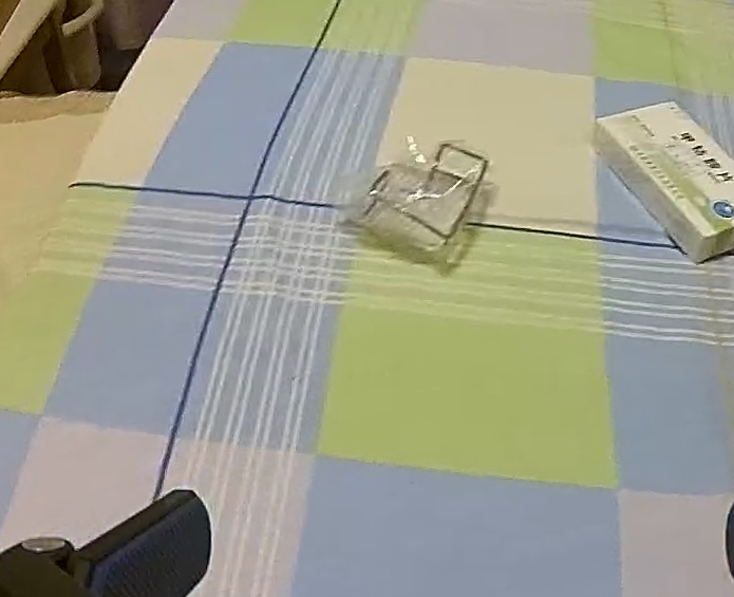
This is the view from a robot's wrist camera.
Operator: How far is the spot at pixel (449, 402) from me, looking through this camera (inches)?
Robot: About 15.5 inches
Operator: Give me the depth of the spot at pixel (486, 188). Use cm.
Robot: About 49.3 centimeters
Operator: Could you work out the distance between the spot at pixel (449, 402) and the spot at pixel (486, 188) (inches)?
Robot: About 6.4 inches
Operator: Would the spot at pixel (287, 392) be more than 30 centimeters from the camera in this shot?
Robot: Yes
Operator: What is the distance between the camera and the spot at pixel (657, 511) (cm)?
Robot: About 34.9 centimeters
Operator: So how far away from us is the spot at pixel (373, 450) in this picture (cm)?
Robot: About 37.5 centimeters
